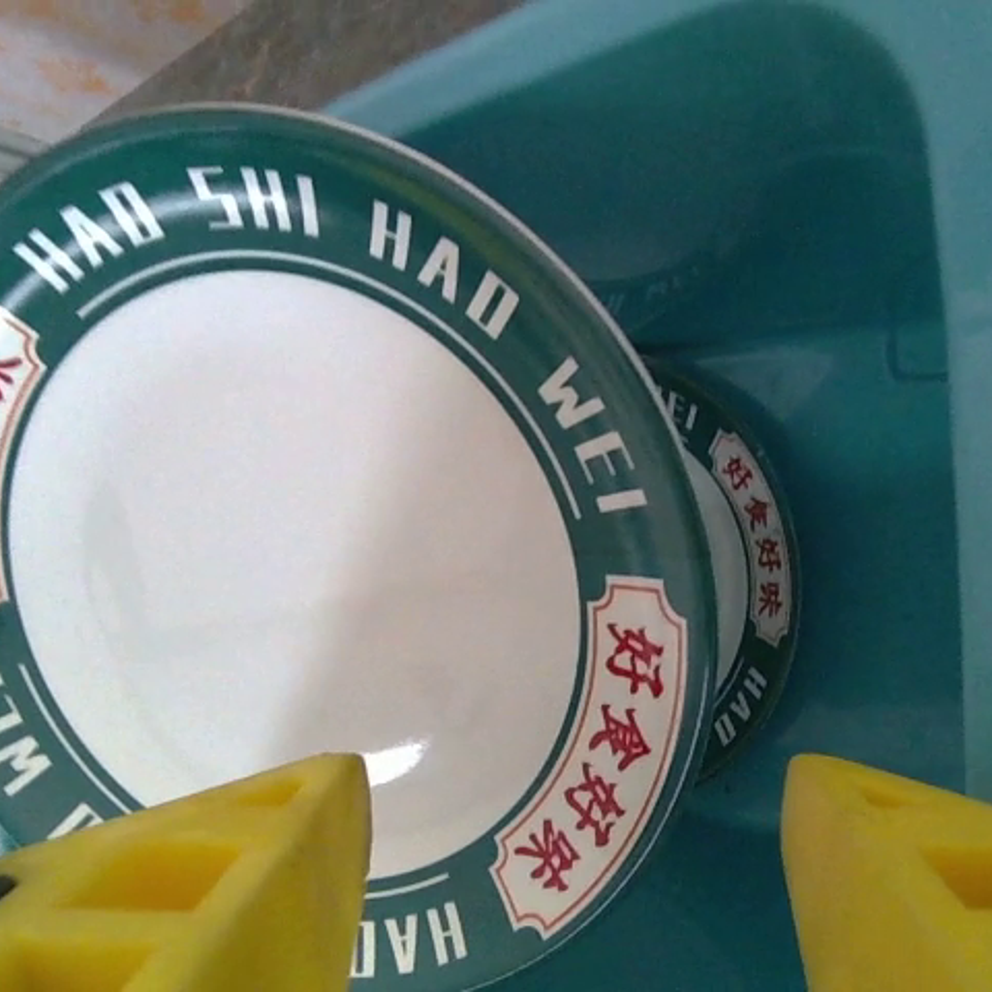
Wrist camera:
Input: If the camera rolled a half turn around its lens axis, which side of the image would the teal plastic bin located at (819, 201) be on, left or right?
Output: left
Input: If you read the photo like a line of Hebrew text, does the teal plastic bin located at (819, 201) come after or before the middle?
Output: before
